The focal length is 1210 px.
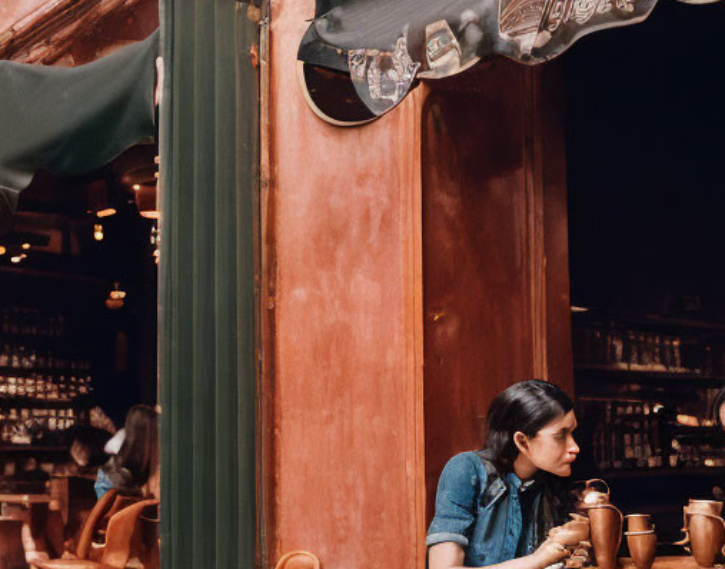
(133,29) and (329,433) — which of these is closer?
(329,433)

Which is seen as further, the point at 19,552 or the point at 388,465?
the point at 19,552

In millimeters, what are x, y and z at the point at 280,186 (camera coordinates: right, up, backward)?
(-379, 457, -5661)

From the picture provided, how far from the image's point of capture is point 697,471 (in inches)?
300

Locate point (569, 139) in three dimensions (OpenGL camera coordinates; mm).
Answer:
(1307, 915, -7585)

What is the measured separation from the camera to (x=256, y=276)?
219 inches

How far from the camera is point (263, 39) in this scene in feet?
18.8

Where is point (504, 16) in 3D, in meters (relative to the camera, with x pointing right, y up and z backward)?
(0.43, 0.82, -3.68)

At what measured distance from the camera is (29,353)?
1192 cm

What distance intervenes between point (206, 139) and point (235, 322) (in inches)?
32.9

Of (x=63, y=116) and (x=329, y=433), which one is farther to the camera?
(x=63, y=116)

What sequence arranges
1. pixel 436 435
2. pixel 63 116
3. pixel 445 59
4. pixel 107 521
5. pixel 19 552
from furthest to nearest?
1. pixel 19 552
2. pixel 107 521
3. pixel 63 116
4. pixel 436 435
5. pixel 445 59

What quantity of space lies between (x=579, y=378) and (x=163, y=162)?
3.20 meters

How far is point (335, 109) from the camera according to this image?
5.34m

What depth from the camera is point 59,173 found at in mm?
6488

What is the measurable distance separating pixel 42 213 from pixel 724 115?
240 inches

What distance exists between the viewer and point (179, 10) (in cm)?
544

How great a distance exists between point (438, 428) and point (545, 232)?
0.97 m

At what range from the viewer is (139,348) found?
12.7m

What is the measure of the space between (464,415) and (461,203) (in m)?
0.87

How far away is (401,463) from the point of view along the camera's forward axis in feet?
16.0

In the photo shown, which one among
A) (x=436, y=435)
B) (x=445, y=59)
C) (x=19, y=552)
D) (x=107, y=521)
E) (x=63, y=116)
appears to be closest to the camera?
(x=445, y=59)

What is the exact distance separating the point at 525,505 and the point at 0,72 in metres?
4.50
